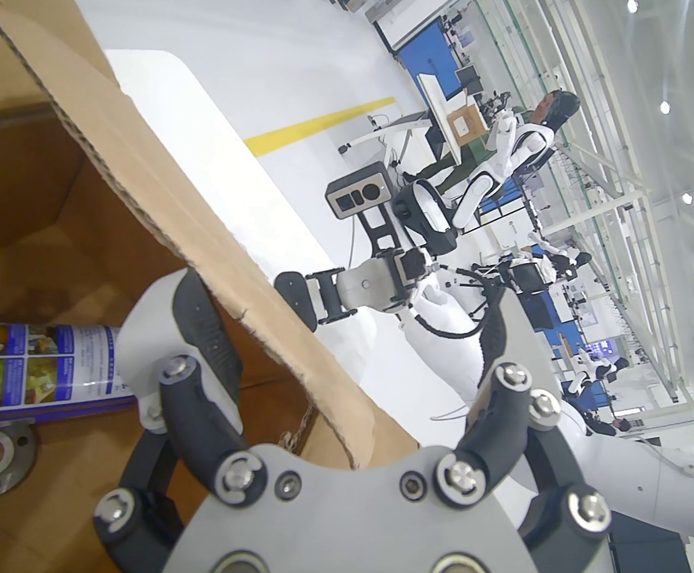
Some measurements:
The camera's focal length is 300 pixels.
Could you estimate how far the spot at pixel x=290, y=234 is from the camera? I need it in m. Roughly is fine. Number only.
0.5
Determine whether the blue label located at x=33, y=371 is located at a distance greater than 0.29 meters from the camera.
no
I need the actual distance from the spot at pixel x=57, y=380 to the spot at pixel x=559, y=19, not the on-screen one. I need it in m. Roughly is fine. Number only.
8.1
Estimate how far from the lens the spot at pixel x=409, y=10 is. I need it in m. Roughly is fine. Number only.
4.7
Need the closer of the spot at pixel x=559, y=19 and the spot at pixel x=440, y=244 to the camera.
spot at pixel x=440, y=244
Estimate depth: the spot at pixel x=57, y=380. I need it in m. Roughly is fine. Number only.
0.2
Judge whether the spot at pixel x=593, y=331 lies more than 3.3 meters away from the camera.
yes
